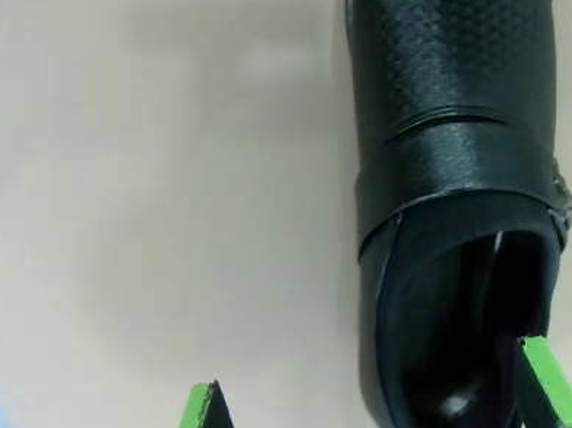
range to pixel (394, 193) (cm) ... 15.8
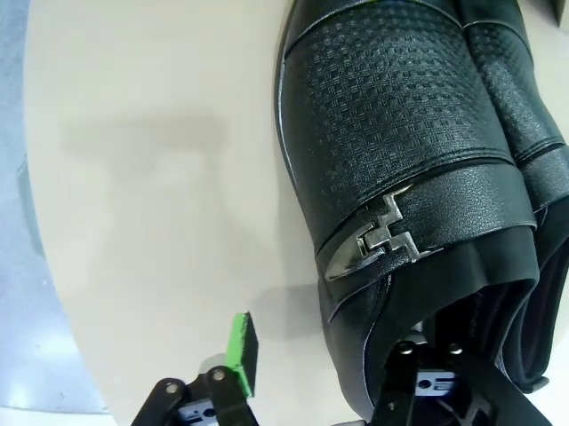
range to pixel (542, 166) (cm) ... 11.2
